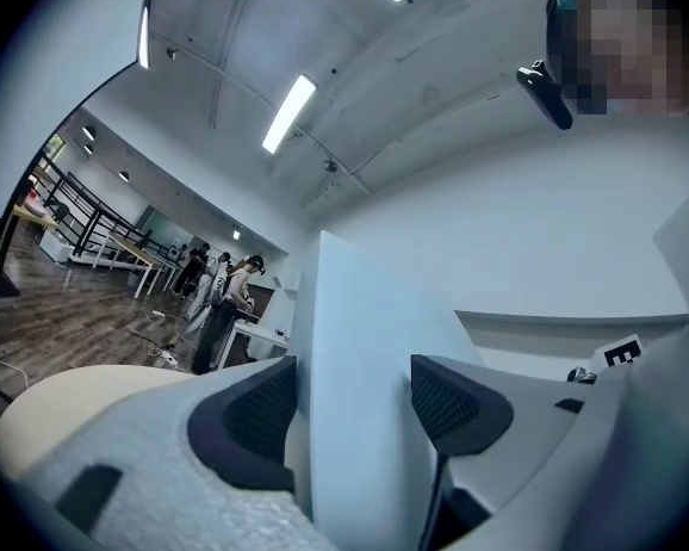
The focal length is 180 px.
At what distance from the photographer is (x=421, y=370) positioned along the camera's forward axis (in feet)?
0.26

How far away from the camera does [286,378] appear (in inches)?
3.23

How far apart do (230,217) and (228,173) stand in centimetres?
85.7

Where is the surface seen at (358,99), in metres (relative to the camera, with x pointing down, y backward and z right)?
(-1.944, -1.498, 0.123)

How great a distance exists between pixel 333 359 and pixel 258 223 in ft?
11.72

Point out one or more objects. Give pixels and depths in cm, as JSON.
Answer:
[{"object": "folder", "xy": [345, 372], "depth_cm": 9.0}]

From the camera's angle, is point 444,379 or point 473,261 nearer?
point 444,379

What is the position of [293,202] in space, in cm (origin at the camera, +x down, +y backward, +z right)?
(-152.0, -354.9, -106.8)

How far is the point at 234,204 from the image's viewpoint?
2.86m

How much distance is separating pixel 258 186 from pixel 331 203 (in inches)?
59.24

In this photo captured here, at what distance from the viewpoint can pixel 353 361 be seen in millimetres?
97

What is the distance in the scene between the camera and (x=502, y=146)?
1.05 m

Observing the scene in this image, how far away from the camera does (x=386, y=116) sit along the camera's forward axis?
1.57 m

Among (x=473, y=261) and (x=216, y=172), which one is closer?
(x=473, y=261)

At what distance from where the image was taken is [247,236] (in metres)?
4.78

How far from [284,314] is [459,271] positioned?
2738mm

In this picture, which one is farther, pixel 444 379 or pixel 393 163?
pixel 393 163

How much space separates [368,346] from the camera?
0.11 m
